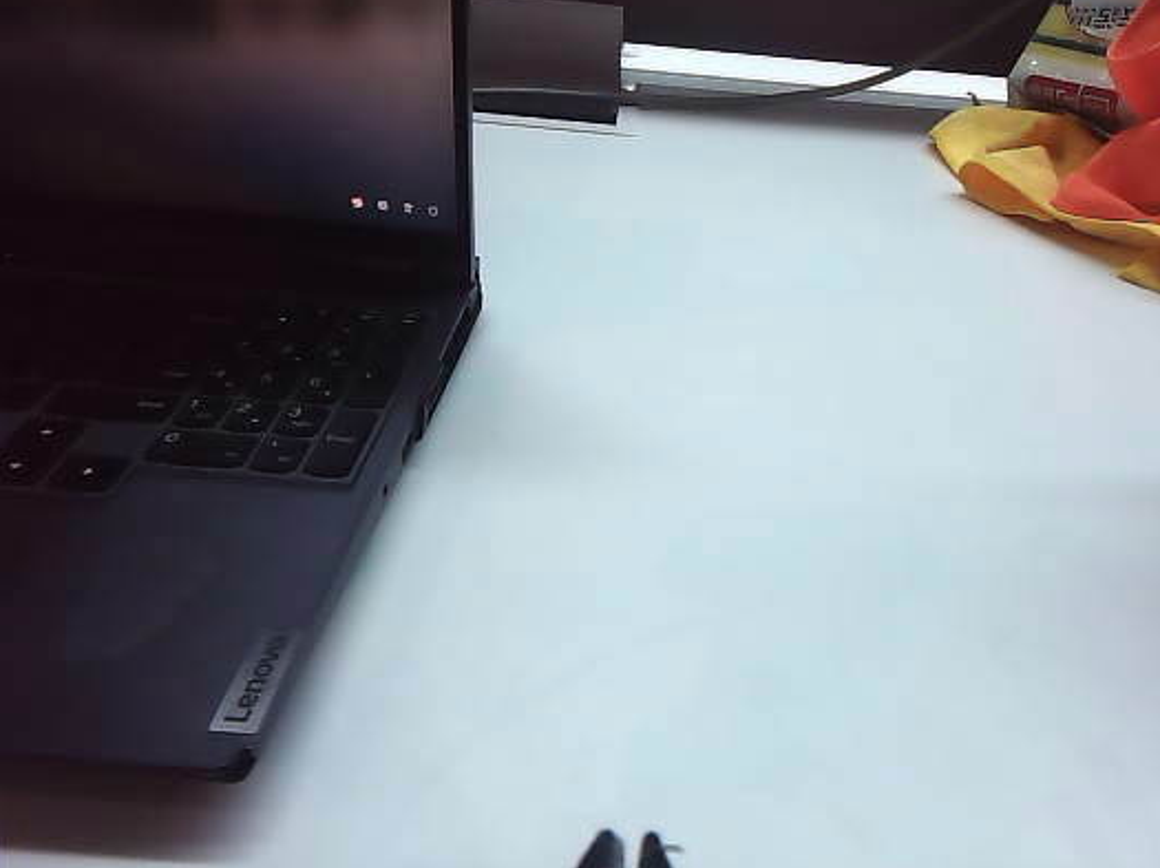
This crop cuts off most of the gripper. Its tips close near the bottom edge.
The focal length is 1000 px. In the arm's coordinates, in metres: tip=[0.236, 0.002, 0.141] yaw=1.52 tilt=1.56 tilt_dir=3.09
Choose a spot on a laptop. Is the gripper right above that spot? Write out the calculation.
Laptop: at (239, 294)
Where the gripper would land: below the image
Gap right in the image ~ -0.176 m
Gap up in the image ~ 0.293 m
Image right, in the arm's axes = (cos(yaw), sin(yaw)) = (cos(1.52), sin(1.52)) = (0.051, 0.999)
Image up, in the arm's axes = (-sin(yaw), cos(yaw)) = (-0.999, 0.051)
Move = gap right * image right + gap up * image up = -0.176 * (0.051, 0.999) + 0.293 * (-0.999, 0.051) = (-0.302, -0.161) m
Goal = tip + move = (0.236, 0.002) + (-0.302, -0.161) = (-0.066, -0.159) m
Length of the move = sqrt((-0.302)**2 + (-0.161)**2) = 0.342 m
Lined up (within 0.02 m)? 0.342 >= 0.02, so no
